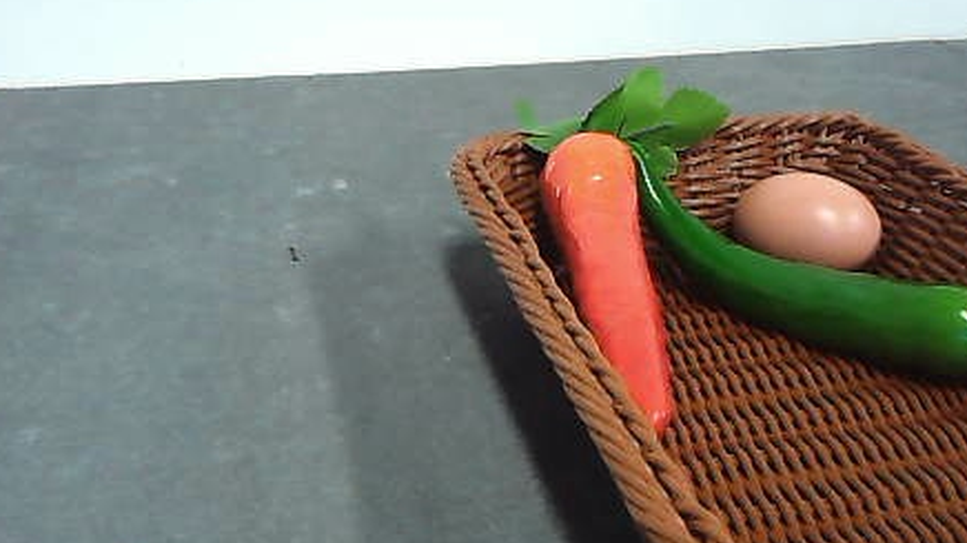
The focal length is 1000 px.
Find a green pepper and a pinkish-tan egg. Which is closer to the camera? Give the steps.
Green pepper: at (932, 329), depth ≈ 34.0 cm
Pinkish-tan egg: at (815, 218), depth ≈ 40.5 cm
Compare the depths: 34.0 < 40.5
Closer: green pepper
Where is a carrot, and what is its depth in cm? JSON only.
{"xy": [588, 180], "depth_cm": 38.3}
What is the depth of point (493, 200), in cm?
37.0
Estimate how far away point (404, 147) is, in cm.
59.8
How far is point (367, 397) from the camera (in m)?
0.375
